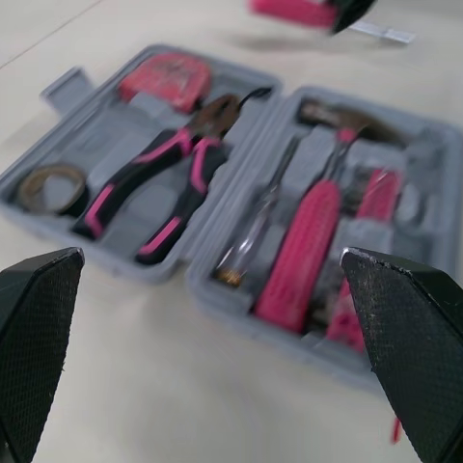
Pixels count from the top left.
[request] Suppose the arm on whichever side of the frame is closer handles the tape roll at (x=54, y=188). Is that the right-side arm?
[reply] No.
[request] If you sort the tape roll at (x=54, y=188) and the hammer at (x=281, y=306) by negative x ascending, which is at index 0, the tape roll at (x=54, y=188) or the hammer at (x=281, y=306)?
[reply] The hammer.
